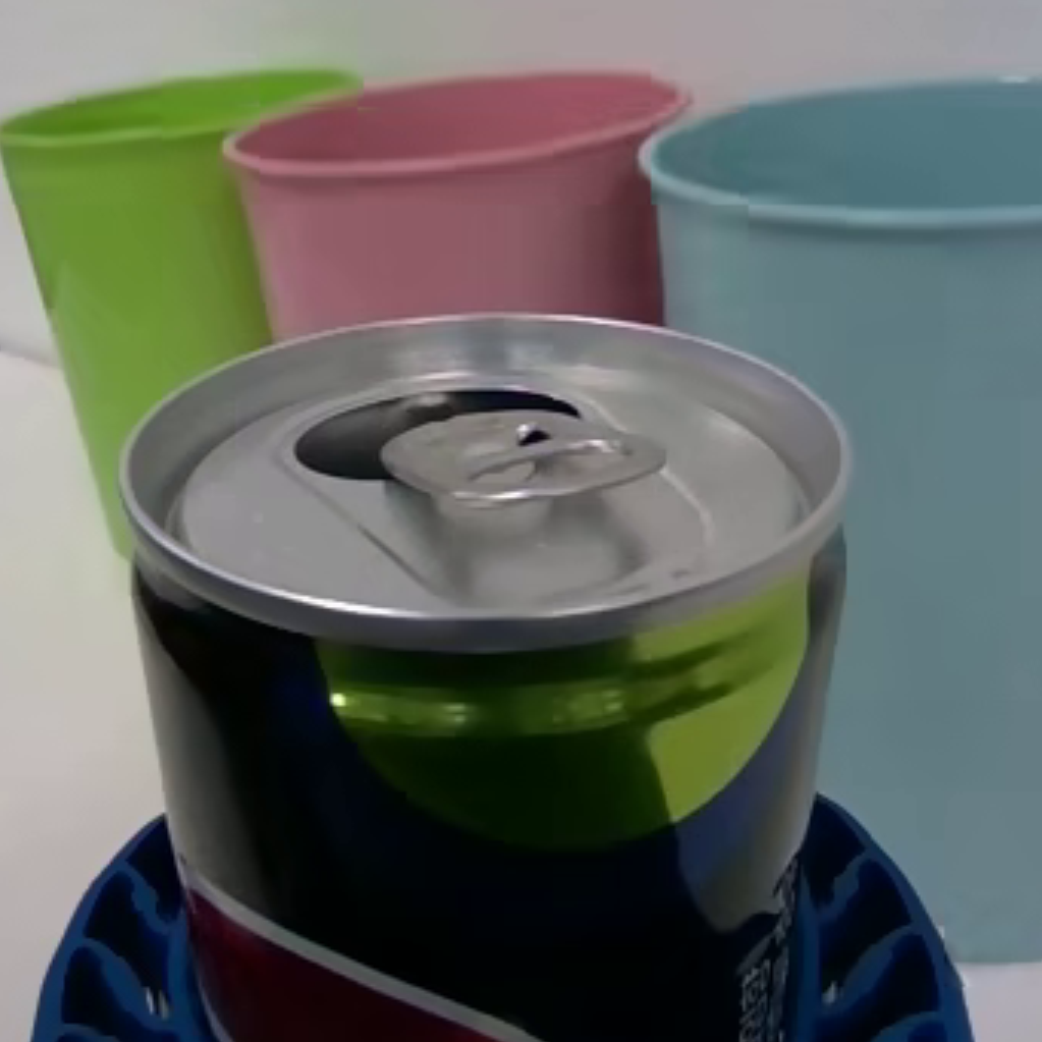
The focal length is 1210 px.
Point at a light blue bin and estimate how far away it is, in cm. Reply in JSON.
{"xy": [1031, 355], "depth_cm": 25.9}
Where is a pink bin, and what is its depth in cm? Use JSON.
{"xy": [465, 194], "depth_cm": 35.5}
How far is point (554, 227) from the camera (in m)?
0.365
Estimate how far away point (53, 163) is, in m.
0.468
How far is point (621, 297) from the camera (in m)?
0.384
